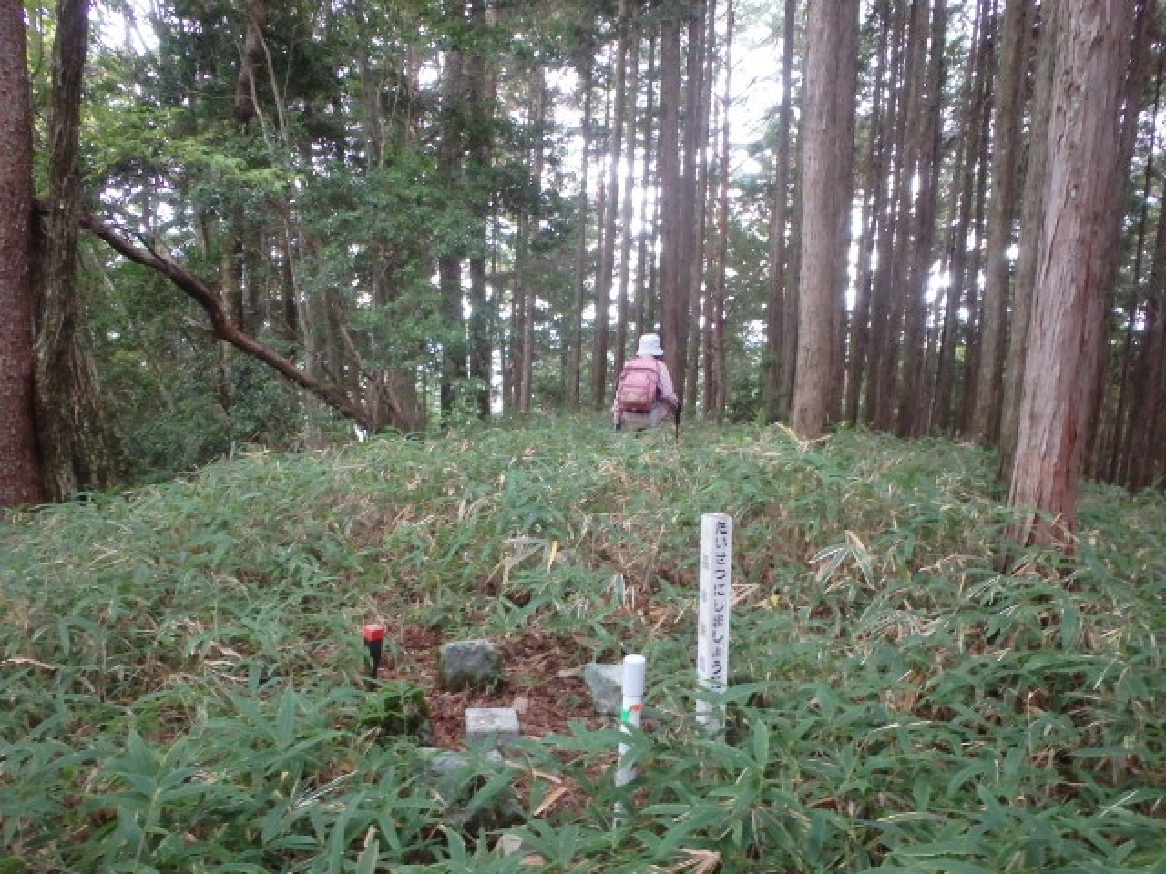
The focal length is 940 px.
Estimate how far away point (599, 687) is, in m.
3.02
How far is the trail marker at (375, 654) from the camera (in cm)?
316.6
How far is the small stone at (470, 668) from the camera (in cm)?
320.0
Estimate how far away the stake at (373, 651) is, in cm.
316.6
